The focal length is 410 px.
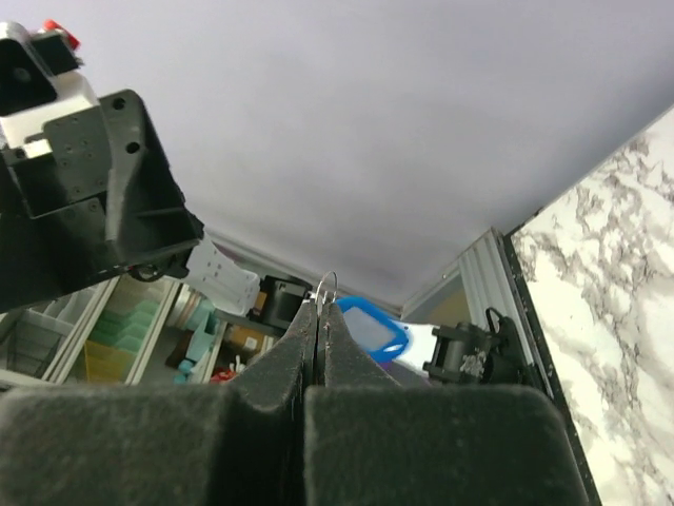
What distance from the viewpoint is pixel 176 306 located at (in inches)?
91.00

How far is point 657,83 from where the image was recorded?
22.28 inches

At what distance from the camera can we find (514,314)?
25.49 inches

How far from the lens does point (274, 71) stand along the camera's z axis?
23.08 inches

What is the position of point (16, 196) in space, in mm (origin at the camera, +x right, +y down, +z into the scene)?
(-180, -33, 227)

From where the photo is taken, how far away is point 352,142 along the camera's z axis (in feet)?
2.17

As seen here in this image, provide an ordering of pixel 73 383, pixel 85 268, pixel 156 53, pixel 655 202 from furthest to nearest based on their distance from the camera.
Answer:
pixel 73 383, pixel 156 53, pixel 655 202, pixel 85 268

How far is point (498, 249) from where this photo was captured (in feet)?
2.44

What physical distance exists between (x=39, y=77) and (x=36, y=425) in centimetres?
29.5

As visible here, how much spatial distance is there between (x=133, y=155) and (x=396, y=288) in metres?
0.74

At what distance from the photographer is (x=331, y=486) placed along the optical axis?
0.094ft

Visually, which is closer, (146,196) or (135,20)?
(146,196)

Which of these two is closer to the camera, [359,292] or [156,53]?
[156,53]

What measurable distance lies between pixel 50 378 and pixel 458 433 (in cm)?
215.9

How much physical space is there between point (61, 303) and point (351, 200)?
1926mm

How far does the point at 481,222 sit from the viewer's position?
768mm

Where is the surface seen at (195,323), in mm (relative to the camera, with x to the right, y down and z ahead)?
(-830, 389, 2369)

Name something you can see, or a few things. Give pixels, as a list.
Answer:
- thin silvery metal keyring (328,285)
